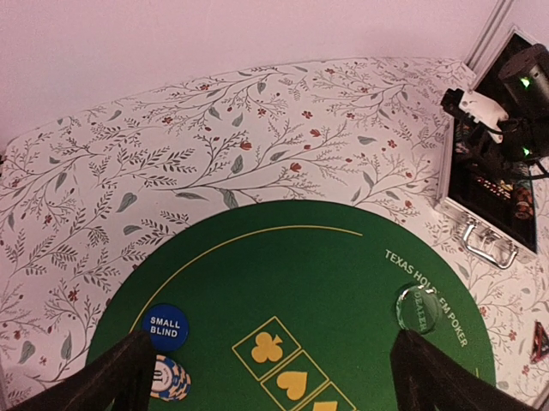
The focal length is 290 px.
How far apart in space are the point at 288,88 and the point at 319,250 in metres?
0.285

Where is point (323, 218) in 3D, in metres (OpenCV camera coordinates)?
(0.062, 0.020, 0.346)

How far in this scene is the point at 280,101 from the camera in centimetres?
44.8

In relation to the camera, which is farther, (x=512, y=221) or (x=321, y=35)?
(x=321, y=35)

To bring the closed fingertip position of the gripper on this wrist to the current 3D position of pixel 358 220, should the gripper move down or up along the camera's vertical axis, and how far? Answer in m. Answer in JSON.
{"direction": "up", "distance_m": 0.029}

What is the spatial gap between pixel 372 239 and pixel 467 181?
198 millimetres

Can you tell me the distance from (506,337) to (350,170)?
335 mm

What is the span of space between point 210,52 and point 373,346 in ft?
1.555

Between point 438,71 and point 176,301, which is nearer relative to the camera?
point 176,301

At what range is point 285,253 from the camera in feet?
1.046

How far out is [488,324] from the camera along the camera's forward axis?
0.966ft

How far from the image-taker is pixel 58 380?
0.212m

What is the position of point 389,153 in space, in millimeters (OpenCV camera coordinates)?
(180, -74, 418)

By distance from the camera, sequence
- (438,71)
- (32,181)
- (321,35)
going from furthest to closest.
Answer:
1. (438,71)
2. (321,35)
3. (32,181)

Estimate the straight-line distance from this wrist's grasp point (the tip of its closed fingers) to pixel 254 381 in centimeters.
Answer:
19.6

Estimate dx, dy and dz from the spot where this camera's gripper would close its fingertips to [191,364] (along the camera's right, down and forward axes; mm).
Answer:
(-79, 106, 154)

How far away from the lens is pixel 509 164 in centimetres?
30.0

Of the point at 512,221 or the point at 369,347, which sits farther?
the point at 512,221

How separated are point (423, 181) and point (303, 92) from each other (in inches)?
9.58

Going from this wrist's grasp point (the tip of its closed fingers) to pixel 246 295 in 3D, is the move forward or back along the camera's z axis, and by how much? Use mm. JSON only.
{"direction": "forward", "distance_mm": 196}

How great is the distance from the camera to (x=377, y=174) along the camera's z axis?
39.4 centimetres

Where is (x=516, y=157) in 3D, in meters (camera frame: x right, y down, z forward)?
(0.316, -0.057, 0.284)

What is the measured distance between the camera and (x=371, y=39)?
52.0cm

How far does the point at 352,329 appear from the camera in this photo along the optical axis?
28.2 centimetres

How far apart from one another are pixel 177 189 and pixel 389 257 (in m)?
0.270

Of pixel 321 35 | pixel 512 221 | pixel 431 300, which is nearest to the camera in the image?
pixel 431 300

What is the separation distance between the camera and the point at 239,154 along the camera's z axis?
38.3 cm
